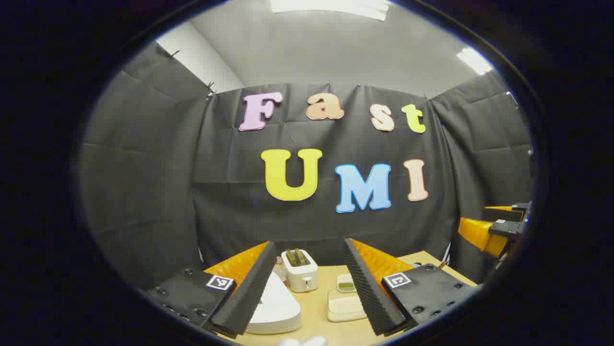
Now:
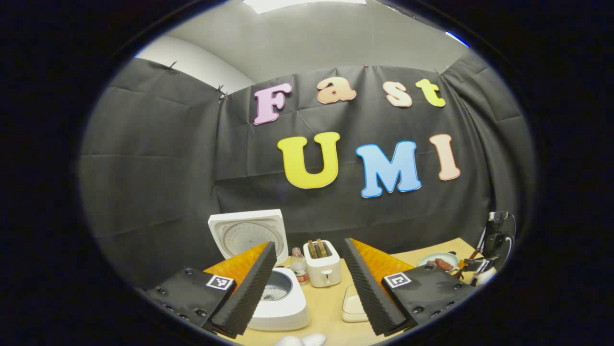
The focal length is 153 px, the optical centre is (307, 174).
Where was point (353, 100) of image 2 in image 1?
[340, 120]
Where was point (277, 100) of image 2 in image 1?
[266, 108]
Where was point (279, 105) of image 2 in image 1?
[267, 113]
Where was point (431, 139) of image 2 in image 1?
[405, 163]
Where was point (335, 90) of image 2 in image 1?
[324, 106]
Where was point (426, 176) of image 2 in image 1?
[396, 196]
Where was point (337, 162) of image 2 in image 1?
[316, 178]
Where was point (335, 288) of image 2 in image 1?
[314, 292]
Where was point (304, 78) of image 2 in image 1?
[297, 89]
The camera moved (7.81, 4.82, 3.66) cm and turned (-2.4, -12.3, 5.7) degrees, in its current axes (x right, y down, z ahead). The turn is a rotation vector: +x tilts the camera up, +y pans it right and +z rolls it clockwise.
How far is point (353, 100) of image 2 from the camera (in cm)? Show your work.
Same point in image 1: (340, 120)
Lens distortion: too large to triangulate
Estimated depth ≈ 82.1 cm
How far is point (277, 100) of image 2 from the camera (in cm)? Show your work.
Same point in image 1: (266, 108)
Lens distortion: too large to triangulate
Estimated depth ≈ 95.4 cm
